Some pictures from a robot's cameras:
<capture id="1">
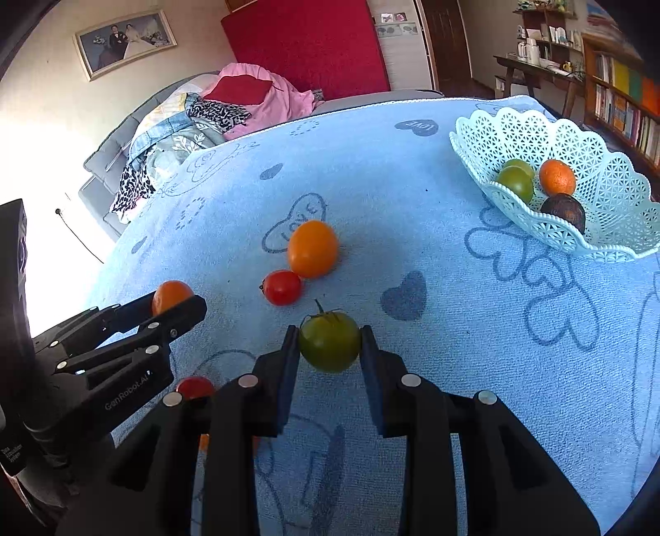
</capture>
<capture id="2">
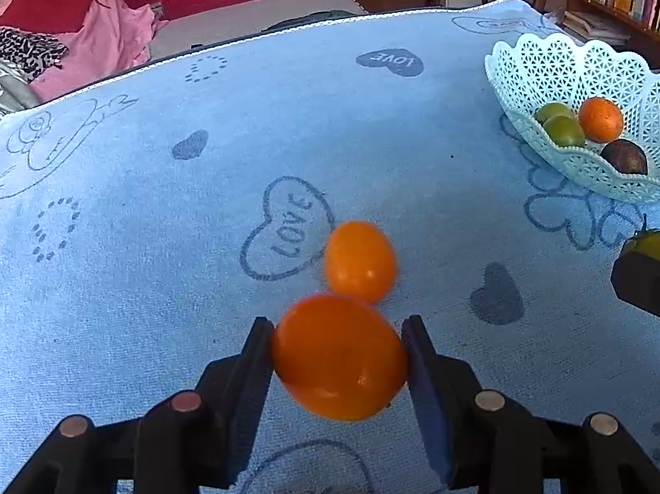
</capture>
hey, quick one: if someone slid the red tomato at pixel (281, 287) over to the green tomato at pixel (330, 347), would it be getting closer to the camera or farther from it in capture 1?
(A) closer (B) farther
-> A
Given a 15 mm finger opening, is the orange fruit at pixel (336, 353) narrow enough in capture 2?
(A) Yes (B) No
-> B
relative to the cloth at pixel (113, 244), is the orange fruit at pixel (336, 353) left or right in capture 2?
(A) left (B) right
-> B
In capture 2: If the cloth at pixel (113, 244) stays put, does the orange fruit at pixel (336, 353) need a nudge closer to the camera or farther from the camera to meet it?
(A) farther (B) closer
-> A
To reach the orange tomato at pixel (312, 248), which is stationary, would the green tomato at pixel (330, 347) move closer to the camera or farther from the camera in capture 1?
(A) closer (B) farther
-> B
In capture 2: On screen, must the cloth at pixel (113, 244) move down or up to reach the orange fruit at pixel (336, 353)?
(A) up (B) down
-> B
